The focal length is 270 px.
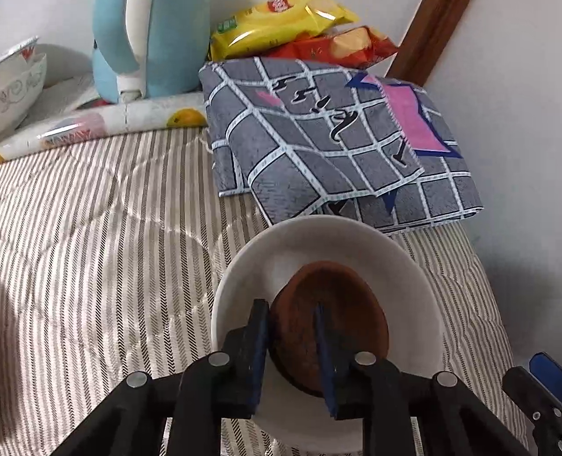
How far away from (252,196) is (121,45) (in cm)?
17.7

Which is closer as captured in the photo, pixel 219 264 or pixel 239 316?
pixel 239 316

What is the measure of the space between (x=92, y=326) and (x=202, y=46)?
0.292 metres

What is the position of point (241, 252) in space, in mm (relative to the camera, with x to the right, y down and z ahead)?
(-18, 11, 124)

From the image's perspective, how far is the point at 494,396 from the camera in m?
0.159

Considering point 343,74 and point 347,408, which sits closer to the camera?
point 347,408

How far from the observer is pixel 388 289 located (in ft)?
0.489

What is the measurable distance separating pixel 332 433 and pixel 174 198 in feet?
0.633

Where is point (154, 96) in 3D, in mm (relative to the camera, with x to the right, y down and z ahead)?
(-134, -139, 239)

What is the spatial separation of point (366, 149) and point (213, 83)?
0.482ft

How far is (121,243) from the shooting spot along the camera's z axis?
17.3 centimetres

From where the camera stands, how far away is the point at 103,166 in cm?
20.6

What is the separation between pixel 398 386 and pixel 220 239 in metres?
0.157

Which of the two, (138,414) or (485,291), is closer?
(138,414)

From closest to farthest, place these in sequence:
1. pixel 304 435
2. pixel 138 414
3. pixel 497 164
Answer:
1. pixel 138 414
2. pixel 304 435
3. pixel 497 164

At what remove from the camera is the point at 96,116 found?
7.91 inches

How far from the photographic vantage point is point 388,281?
5.89 inches

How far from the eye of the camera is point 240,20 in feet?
0.854

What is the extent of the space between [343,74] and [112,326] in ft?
0.927

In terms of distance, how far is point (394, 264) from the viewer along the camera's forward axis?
0.148 metres

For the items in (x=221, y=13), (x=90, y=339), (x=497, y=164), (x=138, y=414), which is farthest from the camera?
(x=497, y=164)

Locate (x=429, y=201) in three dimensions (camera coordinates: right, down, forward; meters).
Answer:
(0.146, -0.027, 0.238)

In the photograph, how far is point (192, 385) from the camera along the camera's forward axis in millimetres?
63
